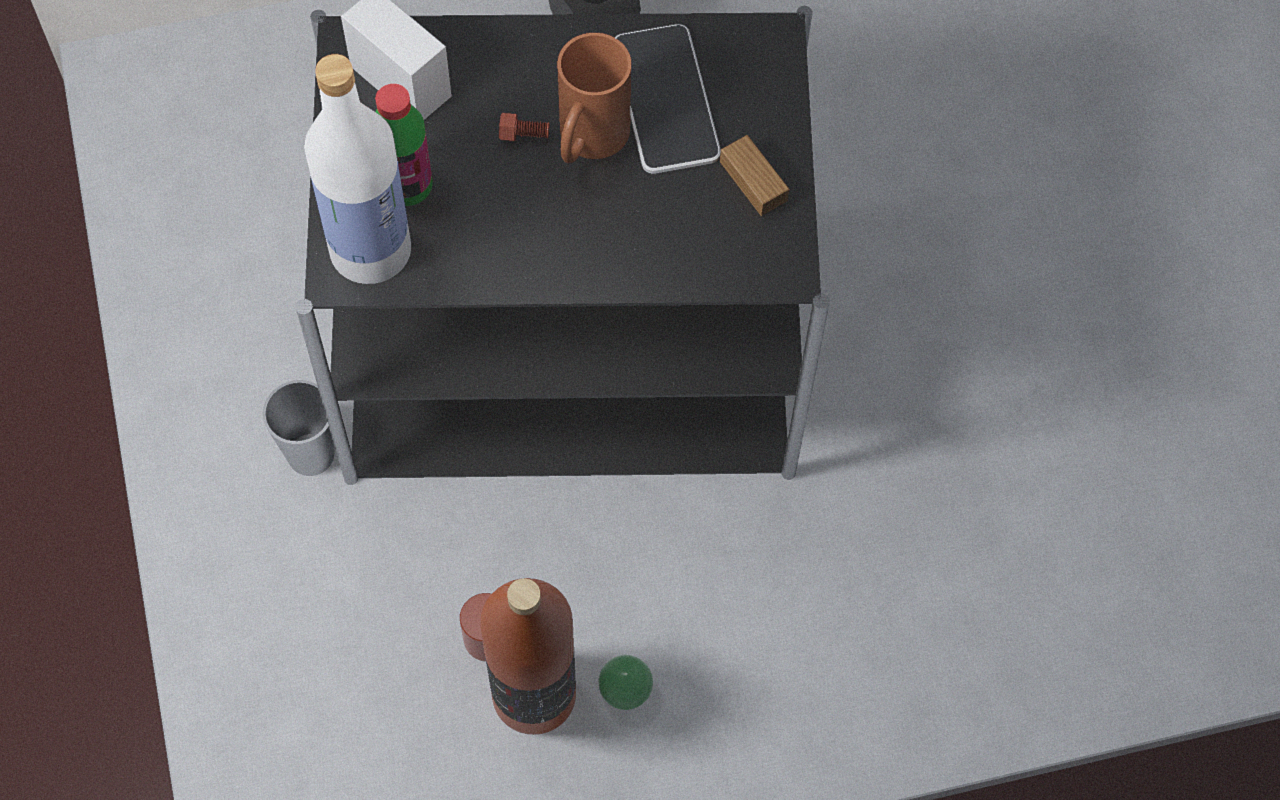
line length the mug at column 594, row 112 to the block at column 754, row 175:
0.5 ft
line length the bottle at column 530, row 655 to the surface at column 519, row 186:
1.4 ft
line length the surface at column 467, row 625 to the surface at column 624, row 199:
1.6 ft
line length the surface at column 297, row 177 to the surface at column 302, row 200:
0.1 ft
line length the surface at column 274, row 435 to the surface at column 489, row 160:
1.3 ft
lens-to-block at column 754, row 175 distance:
6.8 ft
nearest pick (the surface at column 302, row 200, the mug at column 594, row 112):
The mug at column 594, row 112
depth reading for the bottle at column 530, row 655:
6.9 ft
